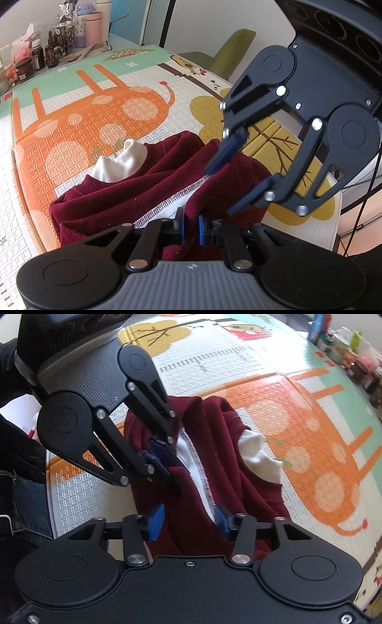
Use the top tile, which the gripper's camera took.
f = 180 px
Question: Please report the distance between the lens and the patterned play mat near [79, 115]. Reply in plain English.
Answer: Looks like 29.6 centimetres.

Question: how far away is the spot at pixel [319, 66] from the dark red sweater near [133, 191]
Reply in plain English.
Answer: My estimate is 21.0 centimetres.

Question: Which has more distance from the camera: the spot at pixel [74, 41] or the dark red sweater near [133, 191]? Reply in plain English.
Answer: My answer is the spot at pixel [74, 41].

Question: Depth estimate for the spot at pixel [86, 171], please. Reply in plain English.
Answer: Its depth is about 24.0 centimetres.

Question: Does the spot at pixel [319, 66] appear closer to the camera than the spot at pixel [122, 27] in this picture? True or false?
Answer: True.

